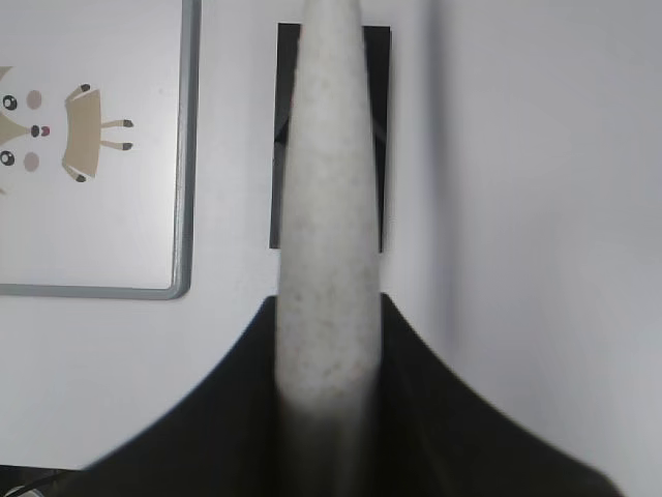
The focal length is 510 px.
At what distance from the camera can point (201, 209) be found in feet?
1.159

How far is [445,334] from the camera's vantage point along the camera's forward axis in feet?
1.143

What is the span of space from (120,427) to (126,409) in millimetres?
13

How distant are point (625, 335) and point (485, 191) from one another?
0.443 ft

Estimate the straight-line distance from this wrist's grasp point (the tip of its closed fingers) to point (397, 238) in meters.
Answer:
0.233

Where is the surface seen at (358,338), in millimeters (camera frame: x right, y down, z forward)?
(4, 17, 81)

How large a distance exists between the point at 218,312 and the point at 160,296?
40 mm

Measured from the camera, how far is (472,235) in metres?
0.347

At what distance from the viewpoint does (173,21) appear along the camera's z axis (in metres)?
0.348

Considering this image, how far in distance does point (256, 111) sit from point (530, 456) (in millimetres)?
319

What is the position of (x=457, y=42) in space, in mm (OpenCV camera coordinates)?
(85, -127, 347)

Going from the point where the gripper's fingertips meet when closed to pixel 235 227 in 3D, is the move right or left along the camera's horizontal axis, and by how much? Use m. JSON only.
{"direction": "left", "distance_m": 0.067}

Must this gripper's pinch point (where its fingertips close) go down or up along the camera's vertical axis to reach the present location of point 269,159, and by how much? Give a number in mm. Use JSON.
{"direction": "up", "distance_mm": 74}

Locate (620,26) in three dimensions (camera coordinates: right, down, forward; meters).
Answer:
(0.193, -0.136, 0.343)

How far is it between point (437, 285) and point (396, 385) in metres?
0.274

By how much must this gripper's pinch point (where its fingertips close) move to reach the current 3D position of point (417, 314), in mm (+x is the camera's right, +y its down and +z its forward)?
(59, 32, 228)

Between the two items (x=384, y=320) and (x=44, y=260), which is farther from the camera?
(x=44, y=260)

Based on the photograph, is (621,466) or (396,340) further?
(621,466)

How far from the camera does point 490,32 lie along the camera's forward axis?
346 millimetres

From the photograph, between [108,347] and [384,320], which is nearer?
[384,320]

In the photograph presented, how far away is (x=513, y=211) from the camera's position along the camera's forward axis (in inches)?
13.64

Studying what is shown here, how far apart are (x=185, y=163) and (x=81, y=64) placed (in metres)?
0.097

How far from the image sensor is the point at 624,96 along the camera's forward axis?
344mm

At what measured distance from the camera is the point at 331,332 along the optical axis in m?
0.079

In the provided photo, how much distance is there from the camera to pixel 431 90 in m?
0.348
